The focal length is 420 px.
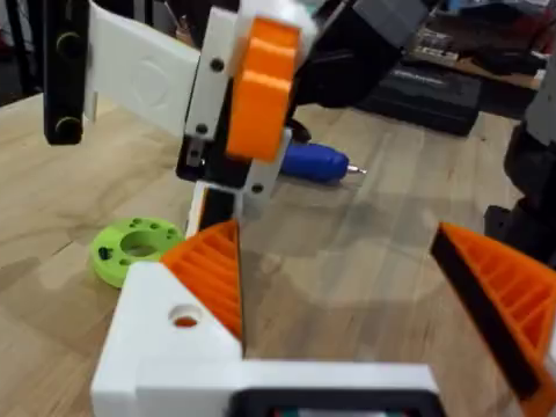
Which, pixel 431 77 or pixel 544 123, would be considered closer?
pixel 544 123

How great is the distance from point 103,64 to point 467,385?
0.363m

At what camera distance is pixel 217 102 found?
253 mm

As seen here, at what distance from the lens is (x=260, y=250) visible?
1.450 feet

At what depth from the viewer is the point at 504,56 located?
137.0 centimetres

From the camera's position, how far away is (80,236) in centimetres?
41.3

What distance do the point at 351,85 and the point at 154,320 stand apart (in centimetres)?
24.5

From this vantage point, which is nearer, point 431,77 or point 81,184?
point 81,184

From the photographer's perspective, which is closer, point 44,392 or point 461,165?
point 44,392

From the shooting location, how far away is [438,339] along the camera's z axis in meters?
0.381

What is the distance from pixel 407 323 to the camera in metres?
0.391

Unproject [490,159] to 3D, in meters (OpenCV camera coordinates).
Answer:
(0.345, -0.080, 0.725)

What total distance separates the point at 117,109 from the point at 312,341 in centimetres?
52.2

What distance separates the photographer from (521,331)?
15.9cm

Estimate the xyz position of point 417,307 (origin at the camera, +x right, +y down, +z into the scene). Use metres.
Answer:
(0.131, 0.094, 0.411)

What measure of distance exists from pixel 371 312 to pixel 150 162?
341mm

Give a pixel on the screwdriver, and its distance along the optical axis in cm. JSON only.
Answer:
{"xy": [312, 163], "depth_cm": 55.4}

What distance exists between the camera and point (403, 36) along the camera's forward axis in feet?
0.999
